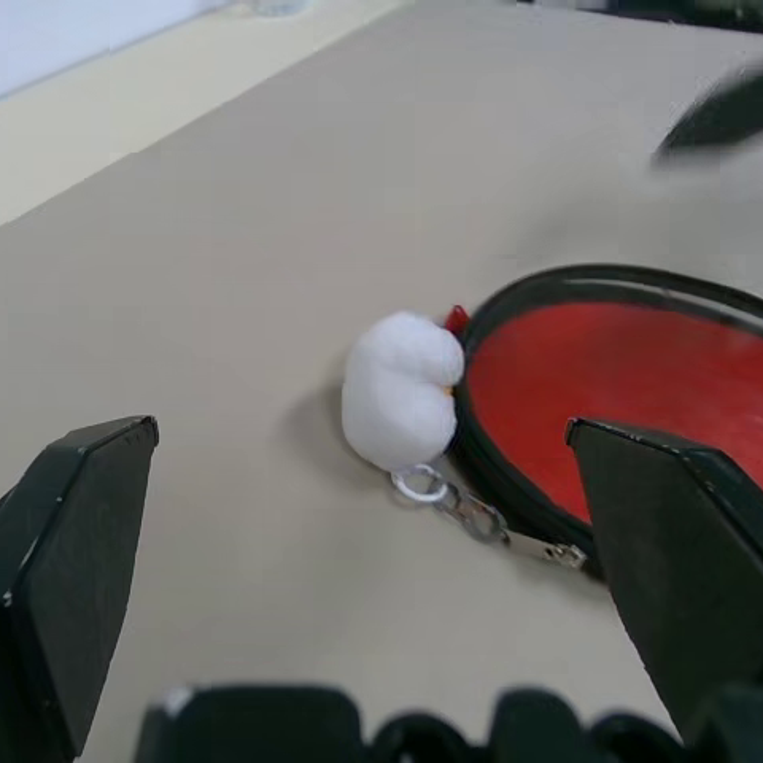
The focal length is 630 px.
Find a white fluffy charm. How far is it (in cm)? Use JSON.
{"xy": [402, 369], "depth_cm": 23.9}
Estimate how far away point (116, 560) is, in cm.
8.2
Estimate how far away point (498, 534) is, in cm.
22.7
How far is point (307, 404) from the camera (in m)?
0.273
